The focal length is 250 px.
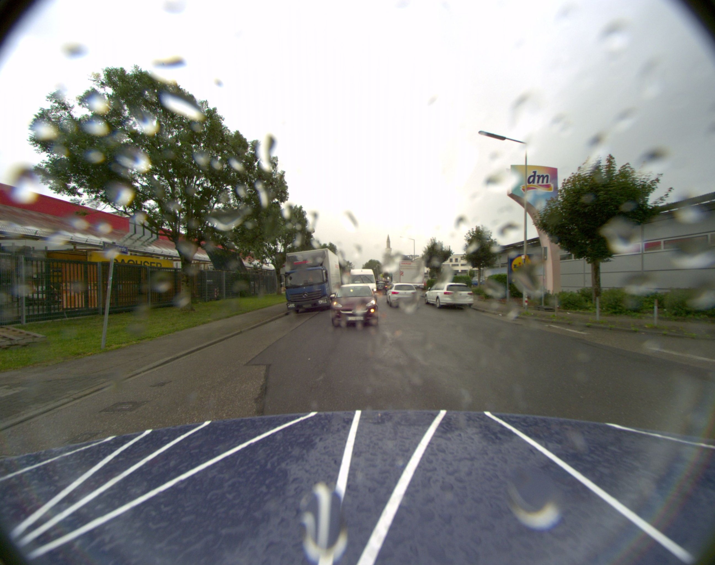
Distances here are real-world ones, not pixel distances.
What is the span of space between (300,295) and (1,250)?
76.3 ft

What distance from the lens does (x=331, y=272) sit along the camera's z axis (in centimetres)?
1529

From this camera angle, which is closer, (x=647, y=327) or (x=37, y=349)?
(x=37, y=349)

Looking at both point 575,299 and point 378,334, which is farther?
point 575,299

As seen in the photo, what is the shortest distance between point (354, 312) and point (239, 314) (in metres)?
8.49

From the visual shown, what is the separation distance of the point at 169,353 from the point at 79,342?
2.69 m

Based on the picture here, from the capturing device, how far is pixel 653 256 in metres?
14.0

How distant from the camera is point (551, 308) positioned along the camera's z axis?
40.4 ft

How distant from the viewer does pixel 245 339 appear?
821 cm

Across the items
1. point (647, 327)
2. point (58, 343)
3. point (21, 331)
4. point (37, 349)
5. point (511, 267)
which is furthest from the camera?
point (511, 267)

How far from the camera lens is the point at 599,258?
11339 millimetres

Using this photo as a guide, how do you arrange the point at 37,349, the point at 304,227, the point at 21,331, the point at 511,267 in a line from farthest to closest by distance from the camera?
the point at 304,227 > the point at 511,267 > the point at 21,331 > the point at 37,349

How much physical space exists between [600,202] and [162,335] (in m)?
17.4

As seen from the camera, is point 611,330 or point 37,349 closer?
point 37,349

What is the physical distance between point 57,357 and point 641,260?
2517 centimetres

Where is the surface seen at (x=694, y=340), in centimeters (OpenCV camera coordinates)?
(829, 136, 620)

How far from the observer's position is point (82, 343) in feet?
22.4

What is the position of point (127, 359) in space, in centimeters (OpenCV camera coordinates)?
(-557, 178, 606)

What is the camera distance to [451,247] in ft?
112

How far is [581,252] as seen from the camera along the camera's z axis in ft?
38.0

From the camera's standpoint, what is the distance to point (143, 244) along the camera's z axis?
87.4 feet

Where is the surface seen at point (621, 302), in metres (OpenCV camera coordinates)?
(9.75, 0.65, 9.30)

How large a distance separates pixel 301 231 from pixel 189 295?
14240 millimetres
